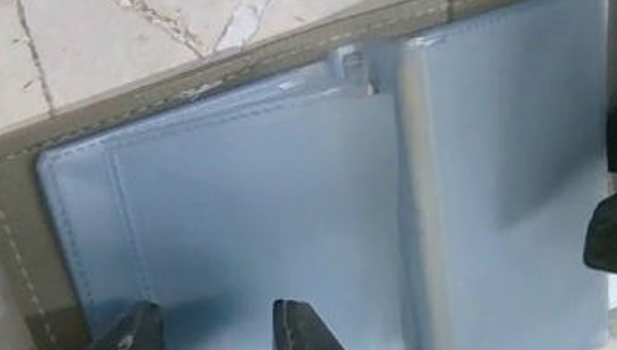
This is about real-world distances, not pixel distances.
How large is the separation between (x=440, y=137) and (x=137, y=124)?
65mm

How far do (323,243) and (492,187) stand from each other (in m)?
0.042

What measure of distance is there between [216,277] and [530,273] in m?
0.080

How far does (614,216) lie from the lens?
0.160m

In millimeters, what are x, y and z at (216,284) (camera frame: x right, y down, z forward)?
(-19, 22, 158)

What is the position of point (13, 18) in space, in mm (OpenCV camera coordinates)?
(-50, -26, 130)

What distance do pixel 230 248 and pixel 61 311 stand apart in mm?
35

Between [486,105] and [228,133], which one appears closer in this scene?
[228,133]

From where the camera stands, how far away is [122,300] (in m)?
0.149

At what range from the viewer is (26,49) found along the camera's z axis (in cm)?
13.2

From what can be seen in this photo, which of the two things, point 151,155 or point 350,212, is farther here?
point 350,212

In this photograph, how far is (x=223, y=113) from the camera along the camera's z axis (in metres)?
0.152

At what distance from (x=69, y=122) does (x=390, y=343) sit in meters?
0.091

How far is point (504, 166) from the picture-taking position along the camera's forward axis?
0.593 feet

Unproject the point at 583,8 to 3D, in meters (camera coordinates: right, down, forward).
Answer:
(0.063, -0.038, 0.186)

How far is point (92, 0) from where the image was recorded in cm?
13.6

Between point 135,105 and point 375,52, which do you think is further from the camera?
point 375,52

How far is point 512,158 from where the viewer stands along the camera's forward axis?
18.2cm

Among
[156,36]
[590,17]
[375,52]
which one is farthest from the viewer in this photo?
[590,17]

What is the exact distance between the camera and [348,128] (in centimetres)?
16.6

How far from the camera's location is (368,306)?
0.583ft

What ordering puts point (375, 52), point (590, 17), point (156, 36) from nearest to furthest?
point (156, 36), point (375, 52), point (590, 17)

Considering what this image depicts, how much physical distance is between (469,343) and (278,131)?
0.236ft
